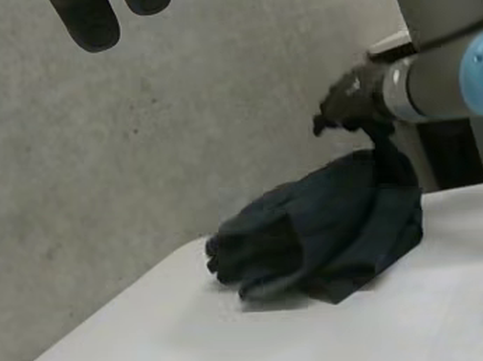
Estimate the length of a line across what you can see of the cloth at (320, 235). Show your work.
Real span ≈ 22.8 cm
Edge pixels: (240, 290), (414, 172)
Apparent span = √((414 − 240)² + (290 − 172)²) = 210 px
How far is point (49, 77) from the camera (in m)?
0.80
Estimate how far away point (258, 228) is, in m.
0.57
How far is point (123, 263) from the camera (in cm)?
84.4
